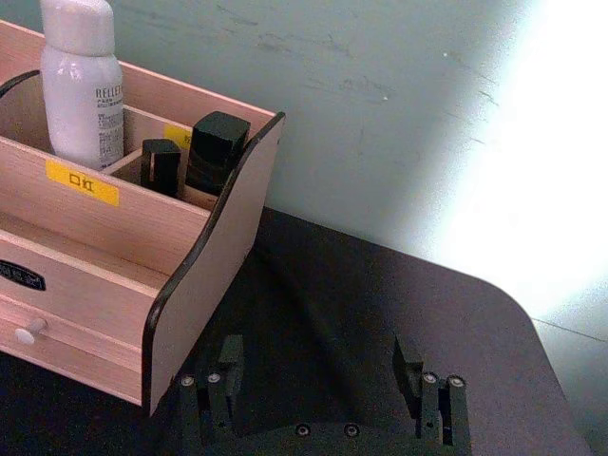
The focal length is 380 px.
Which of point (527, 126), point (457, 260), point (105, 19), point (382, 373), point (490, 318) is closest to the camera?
point (105, 19)

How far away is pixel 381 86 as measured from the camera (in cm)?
35.8

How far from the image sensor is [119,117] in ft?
0.804

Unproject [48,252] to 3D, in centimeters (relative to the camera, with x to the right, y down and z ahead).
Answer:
(-12.7, 1.2, 18.7)

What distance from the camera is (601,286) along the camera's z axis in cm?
43.4

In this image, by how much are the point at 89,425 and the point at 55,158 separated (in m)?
0.159

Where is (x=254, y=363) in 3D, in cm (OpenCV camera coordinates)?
(-3.4, 9.6, 26.5)

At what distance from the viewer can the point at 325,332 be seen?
304 millimetres

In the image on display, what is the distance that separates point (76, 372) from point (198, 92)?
217mm

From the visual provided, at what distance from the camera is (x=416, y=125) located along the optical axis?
37.2cm

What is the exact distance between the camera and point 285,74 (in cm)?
36.8

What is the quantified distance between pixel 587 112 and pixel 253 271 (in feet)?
1.109

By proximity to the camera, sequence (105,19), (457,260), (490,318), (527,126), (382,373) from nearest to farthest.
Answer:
(105,19), (382,373), (527,126), (490,318), (457,260)

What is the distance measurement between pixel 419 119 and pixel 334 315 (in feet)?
0.683

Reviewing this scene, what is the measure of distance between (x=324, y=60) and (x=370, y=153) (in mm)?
104

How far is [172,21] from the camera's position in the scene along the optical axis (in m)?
0.360

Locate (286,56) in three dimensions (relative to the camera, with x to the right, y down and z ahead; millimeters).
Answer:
(-15, -165, 358)

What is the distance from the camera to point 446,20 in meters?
0.319

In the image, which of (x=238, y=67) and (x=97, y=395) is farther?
(x=238, y=67)

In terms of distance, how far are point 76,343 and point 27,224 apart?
94 mm

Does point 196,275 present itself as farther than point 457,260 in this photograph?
No

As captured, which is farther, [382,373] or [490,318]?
[490,318]

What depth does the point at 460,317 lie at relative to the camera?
14.62 inches
